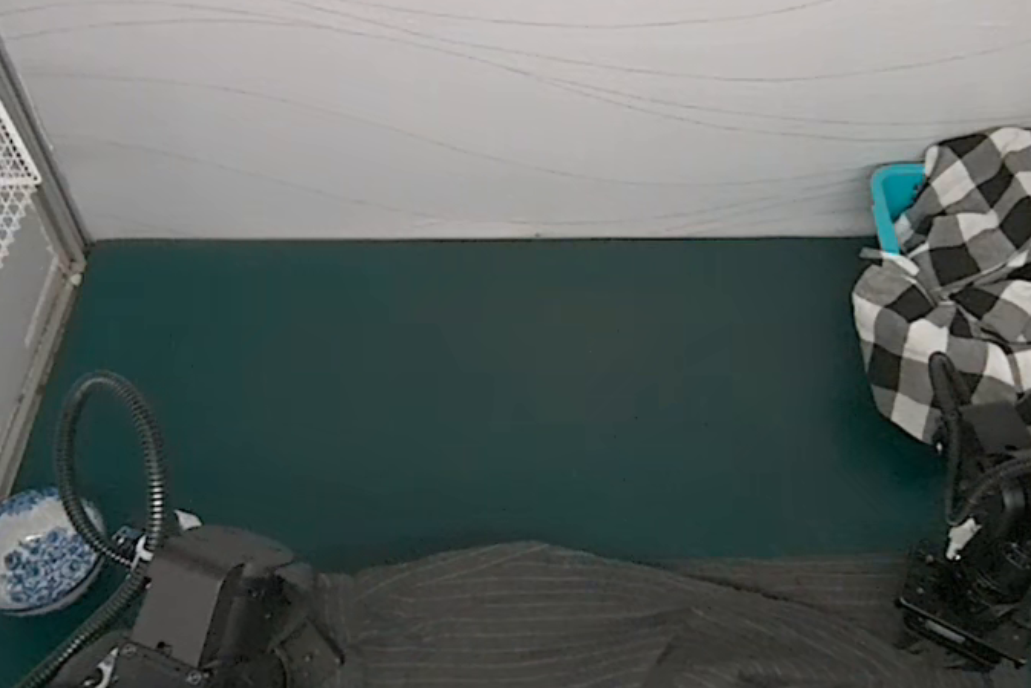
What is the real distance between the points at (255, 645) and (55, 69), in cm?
76.7
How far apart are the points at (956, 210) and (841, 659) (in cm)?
48.9
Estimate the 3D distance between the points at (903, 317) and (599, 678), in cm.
43.4
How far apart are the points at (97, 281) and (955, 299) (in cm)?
90.7
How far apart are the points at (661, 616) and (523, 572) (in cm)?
13.5
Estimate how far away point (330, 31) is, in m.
1.073
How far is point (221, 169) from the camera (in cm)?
121.3
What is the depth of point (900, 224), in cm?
115.7
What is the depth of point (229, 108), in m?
1.141
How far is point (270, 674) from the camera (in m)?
0.631
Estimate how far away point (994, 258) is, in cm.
108.2
